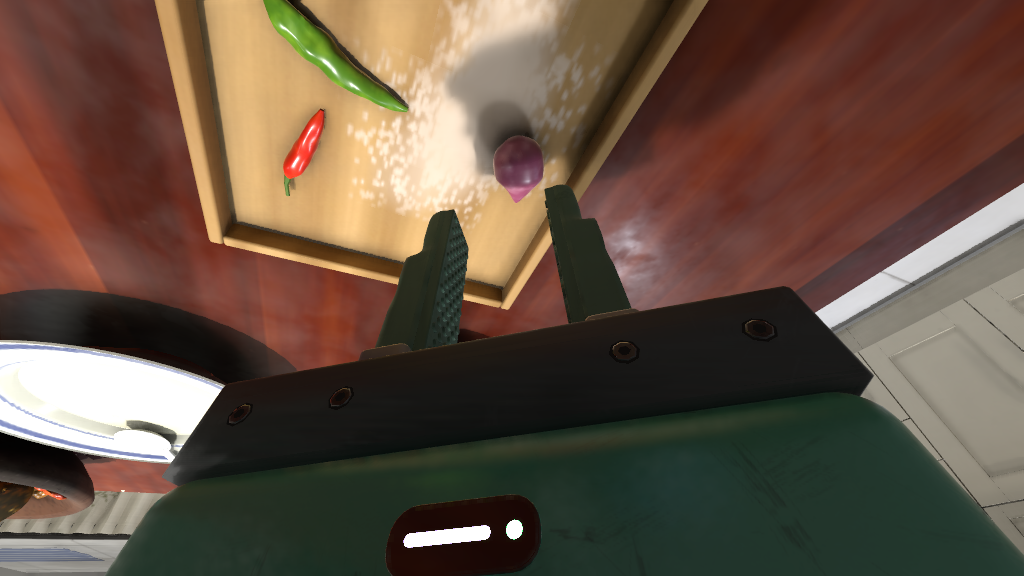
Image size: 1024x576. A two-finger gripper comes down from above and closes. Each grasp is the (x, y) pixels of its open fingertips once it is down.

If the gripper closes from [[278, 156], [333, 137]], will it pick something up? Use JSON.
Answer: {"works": false, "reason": "slips"}

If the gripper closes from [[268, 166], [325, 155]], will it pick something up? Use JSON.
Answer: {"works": false, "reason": "slips"}

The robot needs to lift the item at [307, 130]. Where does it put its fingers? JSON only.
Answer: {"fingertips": [[266, 130], [333, 173]]}

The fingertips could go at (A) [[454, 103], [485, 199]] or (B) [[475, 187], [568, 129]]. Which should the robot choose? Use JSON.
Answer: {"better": "B", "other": "slips"}

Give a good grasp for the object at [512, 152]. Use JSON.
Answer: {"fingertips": [[482, 182], [563, 140]]}

